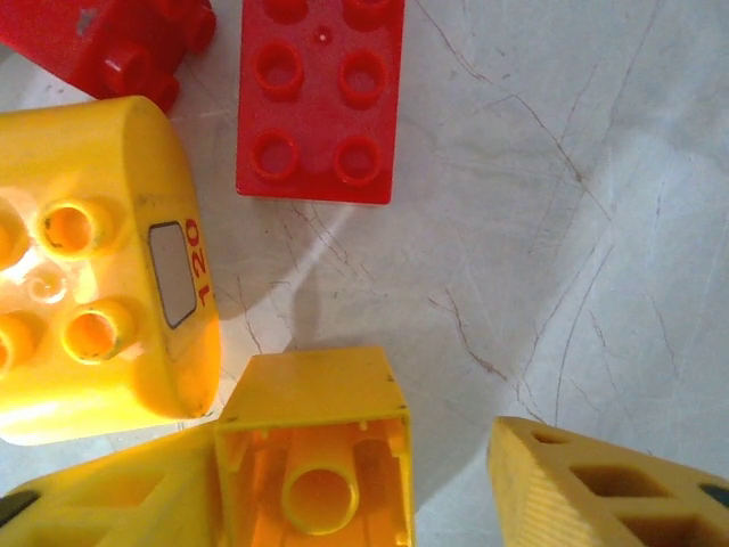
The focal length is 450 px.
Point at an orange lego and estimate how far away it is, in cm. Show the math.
Pixel: (109, 329)
Edges: (109, 100), (109, 431)
Size in the image = 431 - 100 = 331 px
True size ≈ 5.5 cm
Depth = focal length × true size / size in the image = 450 × 5.5 / 331 = 7.5 cm
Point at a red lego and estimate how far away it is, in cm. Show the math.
Pixel: (320, 62)
Edges: (239, 95), (396, 102)
Size in the image = √((396 - 239)² + (102 - 95)²) = 157 px
True size ≈ 3.0 cm
Depth = focal length × true size / size in the image = 450 × 3.0 / 157 = 8.6 cm
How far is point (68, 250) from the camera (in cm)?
6.6
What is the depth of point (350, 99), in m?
0.09
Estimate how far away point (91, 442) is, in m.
0.11
